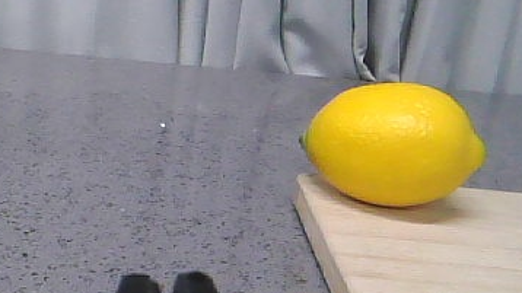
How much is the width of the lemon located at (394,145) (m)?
0.074
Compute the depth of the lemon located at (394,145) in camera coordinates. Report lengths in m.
0.361
